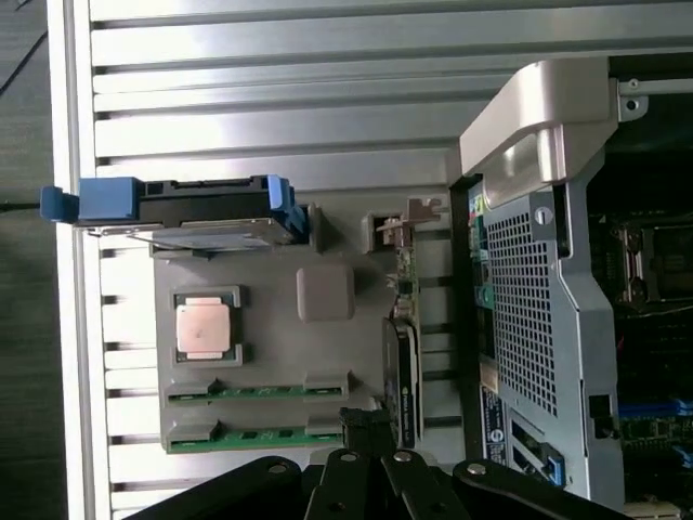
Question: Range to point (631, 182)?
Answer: 13.7 inches

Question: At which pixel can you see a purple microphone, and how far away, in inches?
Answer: not in this picture

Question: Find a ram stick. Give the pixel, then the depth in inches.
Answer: (261, 390), 13.4 inches

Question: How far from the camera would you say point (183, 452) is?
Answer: 13.0 inches

